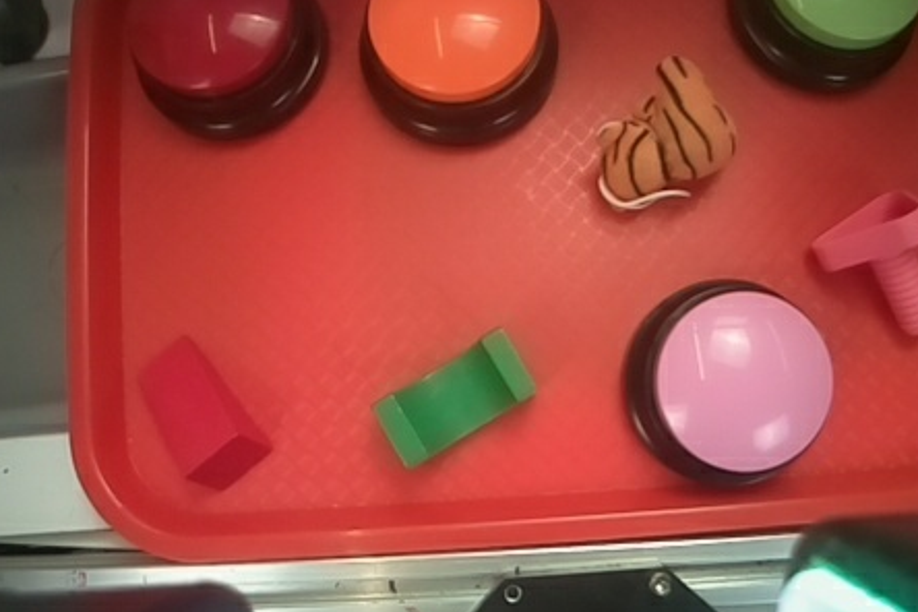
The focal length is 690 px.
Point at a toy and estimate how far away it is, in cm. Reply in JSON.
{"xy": [681, 137], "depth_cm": 29.4}
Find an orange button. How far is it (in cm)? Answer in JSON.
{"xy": [455, 7], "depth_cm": 28.4}
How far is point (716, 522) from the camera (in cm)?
29.4
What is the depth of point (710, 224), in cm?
31.7
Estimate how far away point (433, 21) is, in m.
0.284
